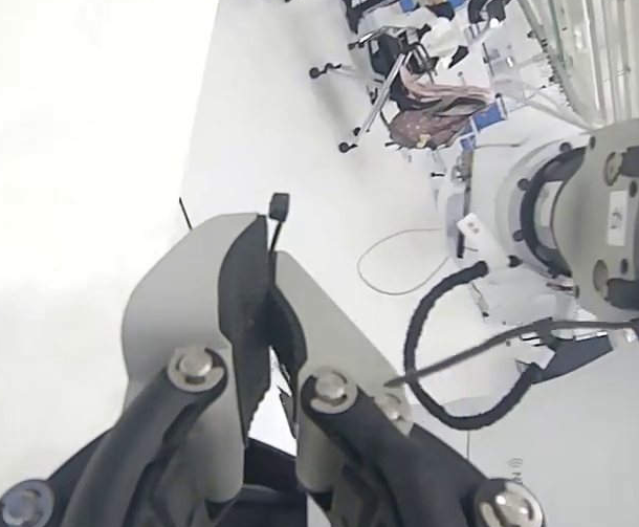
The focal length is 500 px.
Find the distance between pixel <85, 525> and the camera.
2.5 in
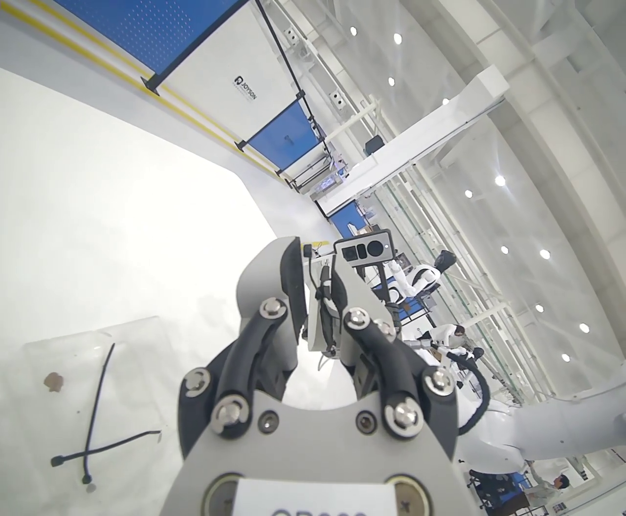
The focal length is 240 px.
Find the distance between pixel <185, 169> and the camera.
18.4 in
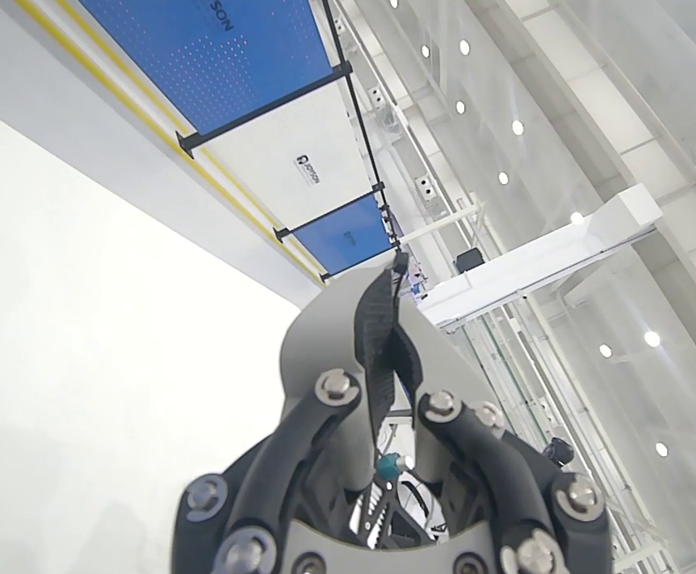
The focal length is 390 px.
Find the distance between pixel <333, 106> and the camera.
111.2 in
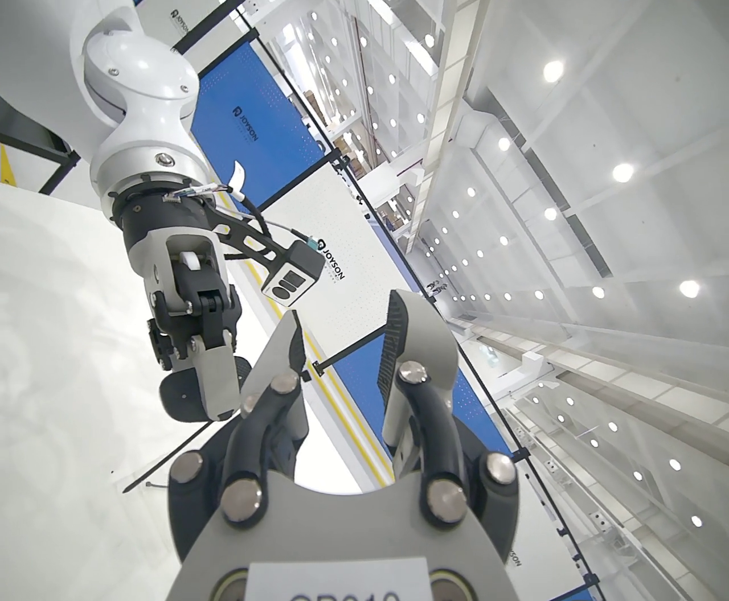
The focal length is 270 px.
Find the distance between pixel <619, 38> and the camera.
62.2 in
